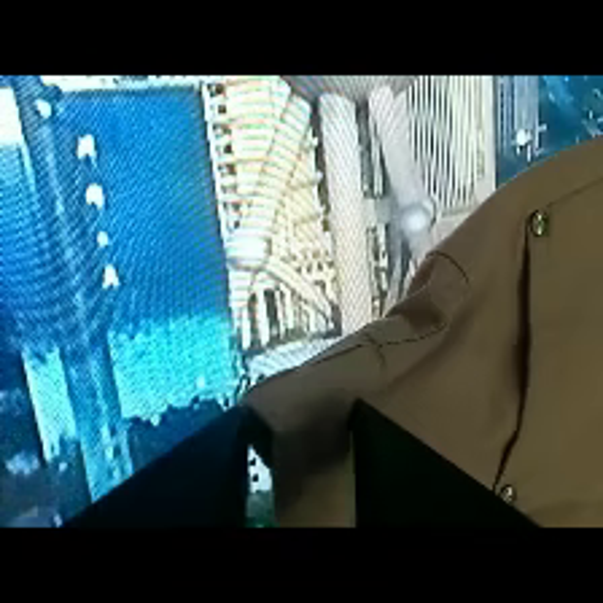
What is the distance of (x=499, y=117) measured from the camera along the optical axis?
10.80 inches

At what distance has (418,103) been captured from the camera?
0.828ft

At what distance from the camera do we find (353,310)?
0.248m

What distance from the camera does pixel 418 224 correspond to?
0.261 m

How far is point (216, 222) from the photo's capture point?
211 mm

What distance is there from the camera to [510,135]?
0.278m

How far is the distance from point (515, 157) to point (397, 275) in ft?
0.264

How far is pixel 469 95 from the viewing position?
26.5cm

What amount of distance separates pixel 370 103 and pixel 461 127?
0.156 feet

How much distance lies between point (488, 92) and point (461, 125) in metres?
0.021

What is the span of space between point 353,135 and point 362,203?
0.025 meters

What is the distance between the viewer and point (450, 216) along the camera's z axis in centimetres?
27.0

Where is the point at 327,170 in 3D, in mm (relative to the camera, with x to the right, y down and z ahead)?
(16, -51, 234)

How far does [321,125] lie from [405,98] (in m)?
0.042

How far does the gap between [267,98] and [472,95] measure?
0.323 feet

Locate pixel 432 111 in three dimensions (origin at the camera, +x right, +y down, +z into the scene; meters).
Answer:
(0.060, -0.079, 0.256)

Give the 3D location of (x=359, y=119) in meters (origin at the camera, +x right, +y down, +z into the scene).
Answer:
(0.029, -0.071, 0.239)

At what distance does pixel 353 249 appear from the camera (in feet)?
0.803
